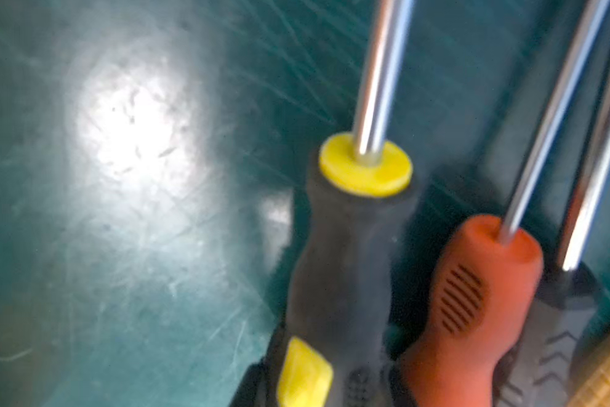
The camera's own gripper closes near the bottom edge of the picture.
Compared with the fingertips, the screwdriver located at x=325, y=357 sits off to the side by 3 mm to the right.
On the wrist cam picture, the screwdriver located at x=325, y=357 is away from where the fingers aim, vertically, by 27 mm up.
